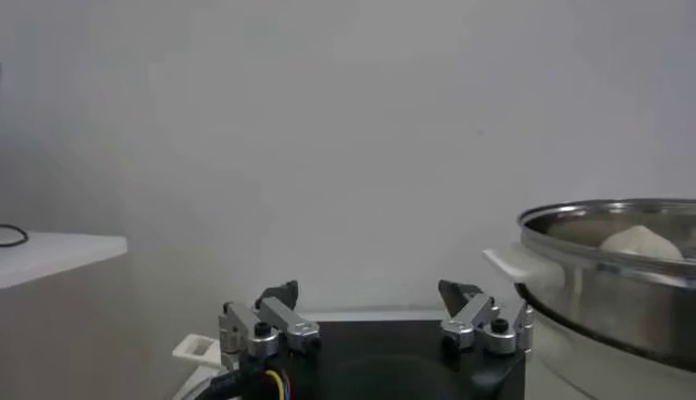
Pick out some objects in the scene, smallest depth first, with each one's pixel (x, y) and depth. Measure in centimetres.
- metal steamer pot: [645, 308], 23.8 cm
- white plastic handle: [522, 265], 31.1 cm
- white plastic handle: [199, 350], 39.9 cm

